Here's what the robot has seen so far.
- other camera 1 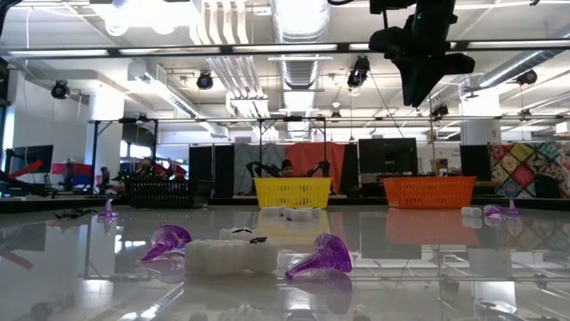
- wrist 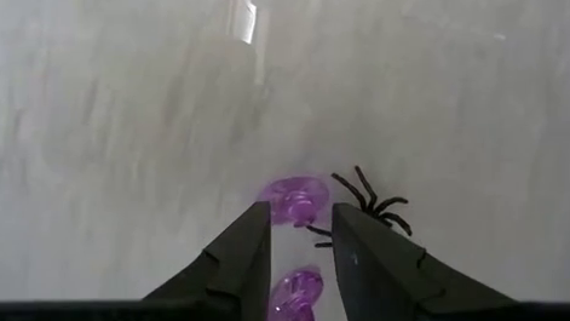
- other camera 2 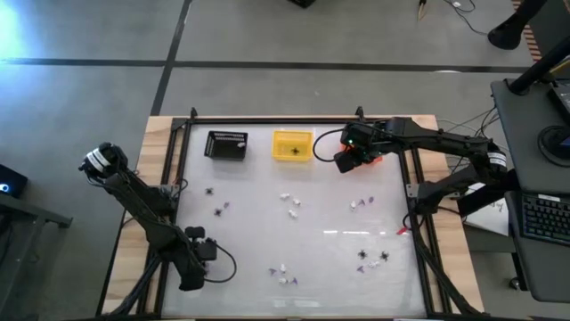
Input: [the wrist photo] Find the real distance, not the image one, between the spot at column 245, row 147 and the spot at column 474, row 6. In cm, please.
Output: 8.8 centimetres
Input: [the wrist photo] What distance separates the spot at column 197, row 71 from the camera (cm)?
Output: 11.4 centimetres
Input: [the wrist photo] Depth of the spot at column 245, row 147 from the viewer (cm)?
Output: 12.2 centimetres
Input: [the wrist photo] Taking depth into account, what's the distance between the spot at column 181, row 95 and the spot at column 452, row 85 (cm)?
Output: 8.9 centimetres
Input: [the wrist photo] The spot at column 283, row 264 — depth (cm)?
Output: 13.1 centimetres
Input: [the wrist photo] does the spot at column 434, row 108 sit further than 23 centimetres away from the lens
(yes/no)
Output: no
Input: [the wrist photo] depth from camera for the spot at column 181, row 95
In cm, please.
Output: 11.4 centimetres
